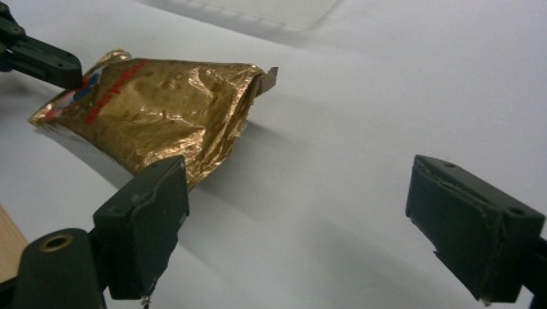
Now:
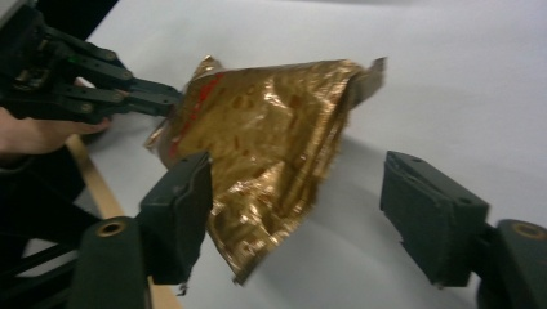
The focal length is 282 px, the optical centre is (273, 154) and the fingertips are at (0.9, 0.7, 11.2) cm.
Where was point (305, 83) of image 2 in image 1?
[223, 75]
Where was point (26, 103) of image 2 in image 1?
out of view
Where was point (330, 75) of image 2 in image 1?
[242, 72]
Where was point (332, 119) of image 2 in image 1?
[242, 100]
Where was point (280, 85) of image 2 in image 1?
[204, 75]
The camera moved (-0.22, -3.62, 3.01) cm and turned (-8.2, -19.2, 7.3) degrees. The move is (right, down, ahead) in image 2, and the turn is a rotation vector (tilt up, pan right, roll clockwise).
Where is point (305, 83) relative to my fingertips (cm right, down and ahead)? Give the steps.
In image 1: (223, 75)
Lens distortion: small
Corrected for the turn = (223, 75) rotated by (8.2, 19.2, -7.3) degrees = (305, 31)
Shift in y = 31 - 83 = -52 px
Pixels from centre = 31 - 154 = -123 px
Depth = (focal length * move down - pixels from centre * move ahead) / shift = (282 * (-3.62) - (-123) * 3.01) / (-52) = (-1020.84 - (-370.23)) / (-52) = -650.61 / (-52) = 12.5 cm
Right of the camera = (x - centre x) * depth / focal length = (305 - 273) * 12.5 / 282 = 1.4 cm
Down from the camera = (y - centre y) * depth / focal length = (83 - 154) * 12.5 / 282 = -3.1 cm
From the fingertips = (right, down, depth) - fingertips = (1.4, -3.1, 12.5) - (0.9, 0.7, 11.2) = (0.5, -3.8, 1.3) cm
Would closing now pinch that exact spot? no
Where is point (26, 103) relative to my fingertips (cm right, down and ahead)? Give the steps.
In image 1: out of view, so can't triangulate
Estimated depth: about 19.3 cm
Right of the camera: about -17.1 cm
Down from the camera: about -3.5 cm
From the fingertips = (right, down, depth) - fingertips = (-17.1, -3.5, 19.3) - (0.9, 0.7, 11.2) = (-18.0, -4.2, 8.1) cm
Would closing now pinch that exact spot? no
